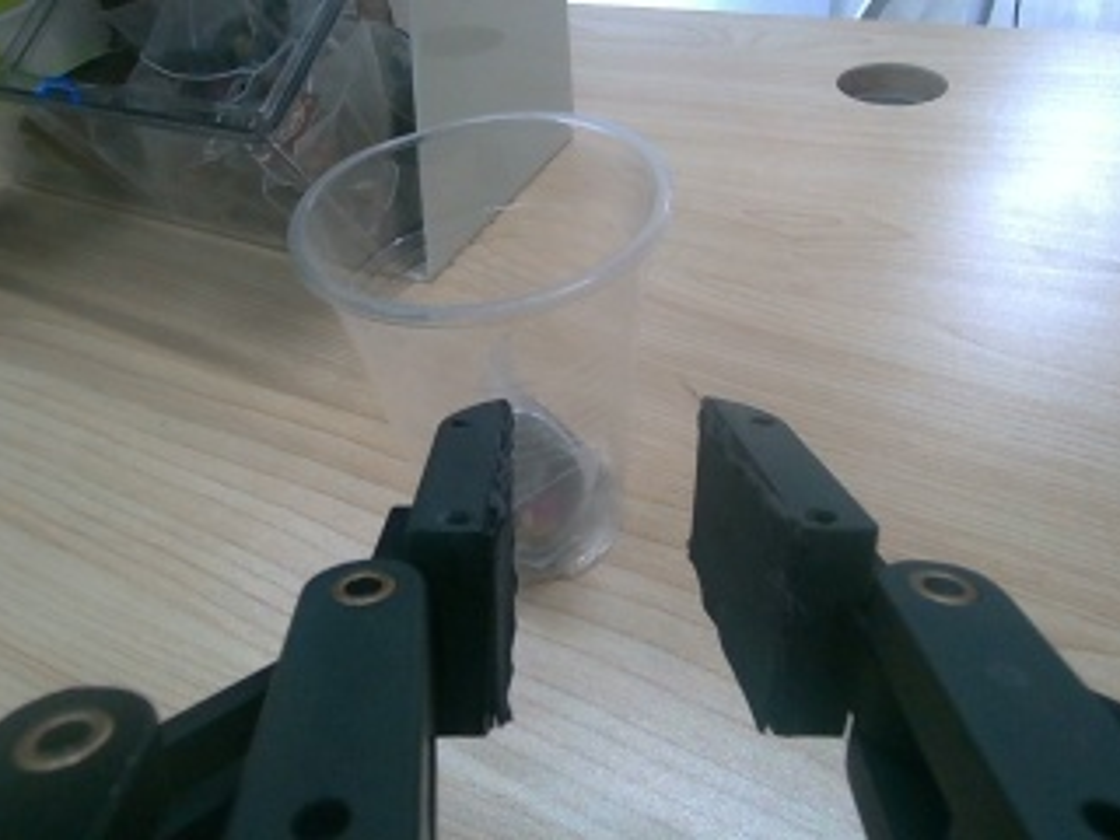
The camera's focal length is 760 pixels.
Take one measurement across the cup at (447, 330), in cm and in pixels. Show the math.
Actual span: about 5.3 cm
Edges: (340, 314), (631, 360)
Span in pixels = sqrt((631 - 340)^2 + (360 - 314)^2) = 295 px
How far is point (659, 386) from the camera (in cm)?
23.5
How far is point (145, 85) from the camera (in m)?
0.270
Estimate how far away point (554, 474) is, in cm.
15.7
